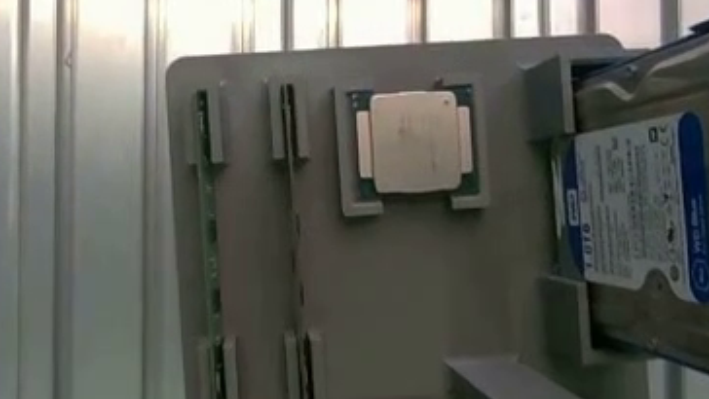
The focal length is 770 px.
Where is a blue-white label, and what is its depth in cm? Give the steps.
Pixel: (635, 211)
Endpoints: (625, 125), (640, 287)
Size in the image = √((640 - 625)² + (287 - 125)²) = 163 px
True size ≈ 5.7 cm
Distance from the camera = focal length · true size / size in the image = 770 · 5.7 / 163 = 26.9 cm
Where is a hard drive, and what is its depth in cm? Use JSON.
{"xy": [708, 201], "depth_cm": 22.6}
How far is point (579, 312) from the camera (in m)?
0.31
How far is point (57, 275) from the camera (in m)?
0.34
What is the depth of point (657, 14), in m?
0.36
